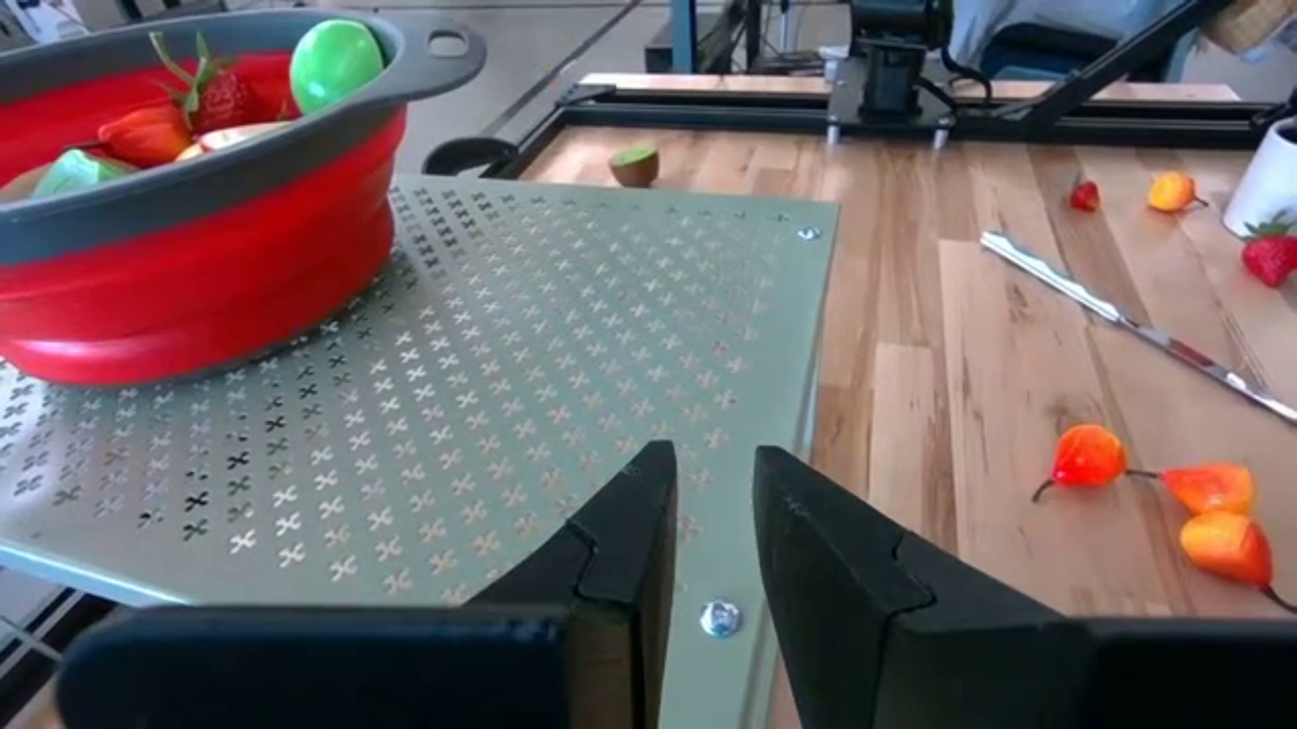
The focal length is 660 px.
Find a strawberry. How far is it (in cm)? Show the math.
Location: (223, 104)
Endpoints: (177, 97), (228, 64)
Size in pixels = sqrt((228 - 177)**2 + (97 - 64)**2) = 61 px
Physical size ~ 2.6 cm
Distance = focal length * physical size / size in pixels = 660 * 2.6 / 61 = 28.1 cm
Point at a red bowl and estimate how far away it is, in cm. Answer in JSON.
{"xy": [173, 266], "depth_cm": 17.7}
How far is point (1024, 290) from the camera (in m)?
0.474
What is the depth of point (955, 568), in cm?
6.6
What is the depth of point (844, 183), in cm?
62.2
